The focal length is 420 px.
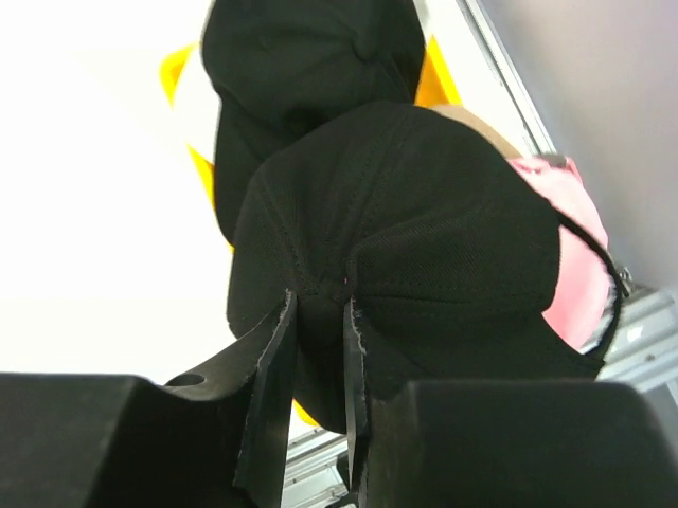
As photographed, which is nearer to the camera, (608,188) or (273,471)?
(273,471)

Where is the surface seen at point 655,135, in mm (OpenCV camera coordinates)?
(268, -106, 348)

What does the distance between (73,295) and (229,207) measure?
9.00 inches

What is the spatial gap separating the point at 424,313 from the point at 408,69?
0.767 ft

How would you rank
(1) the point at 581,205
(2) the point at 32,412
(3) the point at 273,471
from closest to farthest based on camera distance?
(2) the point at 32,412, (3) the point at 273,471, (1) the point at 581,205

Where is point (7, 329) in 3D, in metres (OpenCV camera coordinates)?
(-0.368, 0.077, 0.456)

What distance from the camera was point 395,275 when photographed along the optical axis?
14.2 centimetres

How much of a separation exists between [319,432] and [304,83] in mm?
351

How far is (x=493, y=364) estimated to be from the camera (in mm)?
160

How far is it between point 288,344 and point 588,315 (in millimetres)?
236

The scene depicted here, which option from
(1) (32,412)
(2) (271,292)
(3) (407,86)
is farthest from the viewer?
(3) (407,86)

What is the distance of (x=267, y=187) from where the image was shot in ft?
0.52

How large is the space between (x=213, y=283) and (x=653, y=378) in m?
0.48

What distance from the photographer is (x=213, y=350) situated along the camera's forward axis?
45.0cm

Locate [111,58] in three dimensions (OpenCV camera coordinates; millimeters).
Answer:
(-247, -219, 445)

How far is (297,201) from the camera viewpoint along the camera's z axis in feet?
0.50

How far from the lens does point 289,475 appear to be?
1.481ft

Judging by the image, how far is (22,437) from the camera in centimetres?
3.1

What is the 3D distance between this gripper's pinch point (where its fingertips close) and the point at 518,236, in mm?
83

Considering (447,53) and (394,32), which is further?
(447,53)

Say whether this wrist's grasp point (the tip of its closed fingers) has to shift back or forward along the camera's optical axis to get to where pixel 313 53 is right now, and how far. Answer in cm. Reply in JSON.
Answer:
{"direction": "forward", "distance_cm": 12.8}

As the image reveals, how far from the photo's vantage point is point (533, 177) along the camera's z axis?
28.2 cm

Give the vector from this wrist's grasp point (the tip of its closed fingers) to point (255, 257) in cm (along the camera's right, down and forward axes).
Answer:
(-2.4, -1.8, 0.3)

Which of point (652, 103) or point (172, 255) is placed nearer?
point (652, 103)

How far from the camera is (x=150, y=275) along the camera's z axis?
449mm

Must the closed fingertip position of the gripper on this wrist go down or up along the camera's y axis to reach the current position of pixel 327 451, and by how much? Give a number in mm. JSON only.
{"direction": "down", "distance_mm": 191}

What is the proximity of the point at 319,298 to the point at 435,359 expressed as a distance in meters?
0.05
